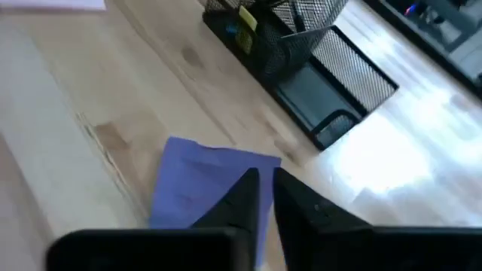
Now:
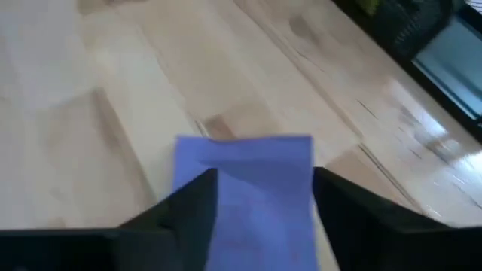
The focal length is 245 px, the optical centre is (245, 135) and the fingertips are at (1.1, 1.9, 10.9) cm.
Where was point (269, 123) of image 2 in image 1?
[157, 131]
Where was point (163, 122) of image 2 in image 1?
[49, 125]
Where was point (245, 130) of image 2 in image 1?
[134, 136]
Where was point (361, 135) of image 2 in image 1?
[235, 142]
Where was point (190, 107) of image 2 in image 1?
[81, 114]
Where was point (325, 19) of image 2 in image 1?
[213, 53]
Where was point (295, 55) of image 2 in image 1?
[186, 78]
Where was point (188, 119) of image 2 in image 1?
[78, 124]
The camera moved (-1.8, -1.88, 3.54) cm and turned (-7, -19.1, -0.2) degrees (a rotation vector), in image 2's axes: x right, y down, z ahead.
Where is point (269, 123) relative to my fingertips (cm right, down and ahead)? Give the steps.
Same point in image 1: (157, 131)
Lens distortion: small
With the camera's turn undone = (157, 131) rotated by (7, 19.1, 0.2) degrees = (242, 102)
Parallax in x = 242 - 269 = -27 px
Pixels from centre = 242 - 245 = -3 px
Depth = (focal length × move right - pixels from centre × move ahead) / parallax = (245 × (-1.8) - (-3) × 3.54) / (-27) = (-441 - (-10.62)) / (-27) = -430.38 / (-27) = 15.9 cm
Right of the camera = (x - centre x) × depth / focal length = (269 - 245) × 15.9 / 245 = 1.6 cm
Down from the camera = (y - centre y) × depth / focal length = (123 - 135) × 15.9 / 245 = -0.8 cm
From the fingertips = (right, down, depth) - fingertips = (1.6, -0.8, 15.9) - (1.1, 1.9, 10.9) = (0.5, -2.7, 5.0) cm
Between the fingers? no
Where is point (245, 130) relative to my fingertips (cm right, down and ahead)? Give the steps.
Same point in image 1: (134, 136)
Lens distortion: small
With the camera's turn undone = (134, 136) rotated by (7, 19.1, 0.2) degrees = (222, 107)
Parallax in x = 222 - 245 = -23 px
Pixels from centre = 222 - 245 = -23 px
Depth = (focal length × move right - pixels from centre × move ahead) / parallax = (245 × (-1.8) - (-23) × 3.54) / (-23) = (-441 - (-81.42)) / (-23) = -359.58 / (-23) = 15.6 cm
Right of the camera = (x - centre x) × depth / focal length = (245 - 245) × 15.6 / 245 = 0.0 cm
Down from the camera = (y - centre y) × depth / focal length = (130 - 135) × 15.6 / 245 = -0.3 cm
From the fingertips = (right, down, depth) - fingertips = (0.0, -0.3, 15.6) - (1.1, 1.9, 10.9) = (-1.1, -2.2, 4.7) cm
Between the fingers? no
